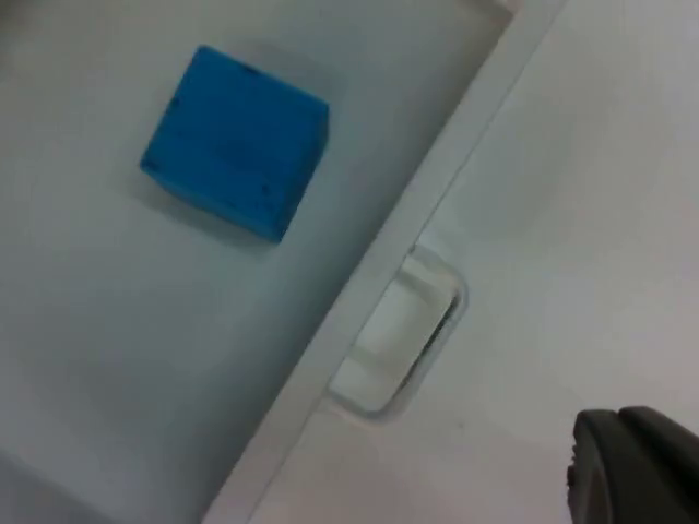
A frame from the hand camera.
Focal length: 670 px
the block near 235,142 observed depth - 23.7cm
camera range to pixel 156,68 - 31.7cm
distance from camera to pixel 468,207 - 29.1cm
sensor-to-pixel 612,456 distance - 12.2cm
nearest pick (pixel 572,55, pixel 236,183) - Pixel 236,183
